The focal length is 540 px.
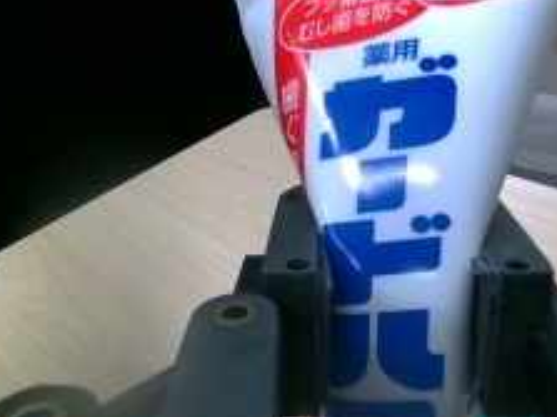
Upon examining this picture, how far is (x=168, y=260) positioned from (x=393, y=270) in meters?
0.42

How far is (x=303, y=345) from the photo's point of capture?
7.7 cm

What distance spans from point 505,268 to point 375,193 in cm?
2.1

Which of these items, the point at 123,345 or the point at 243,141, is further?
the point at 243,141

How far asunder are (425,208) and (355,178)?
11 mm

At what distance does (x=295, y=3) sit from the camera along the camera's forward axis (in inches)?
2.93

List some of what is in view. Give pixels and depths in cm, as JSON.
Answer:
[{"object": "toothpaste tube", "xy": [395, 196], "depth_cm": 7.8}]

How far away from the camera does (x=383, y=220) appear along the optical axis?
7.9 centimetres

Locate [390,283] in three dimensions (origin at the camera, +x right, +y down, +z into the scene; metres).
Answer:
(0.017, 0.011, 0.080)

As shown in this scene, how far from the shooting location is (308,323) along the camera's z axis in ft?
0.25

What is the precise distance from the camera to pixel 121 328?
0.43m

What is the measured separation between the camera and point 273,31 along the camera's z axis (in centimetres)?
7.8

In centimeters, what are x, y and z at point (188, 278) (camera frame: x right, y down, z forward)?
(-7.2, 5.7, 45.8)

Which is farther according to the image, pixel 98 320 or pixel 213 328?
pixel 98 320

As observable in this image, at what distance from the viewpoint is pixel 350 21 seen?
73 millimetres

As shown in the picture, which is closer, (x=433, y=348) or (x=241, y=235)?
(x=433, y=348)

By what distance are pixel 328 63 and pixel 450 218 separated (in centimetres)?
2.8

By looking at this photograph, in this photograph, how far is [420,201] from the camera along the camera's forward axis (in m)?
0.08
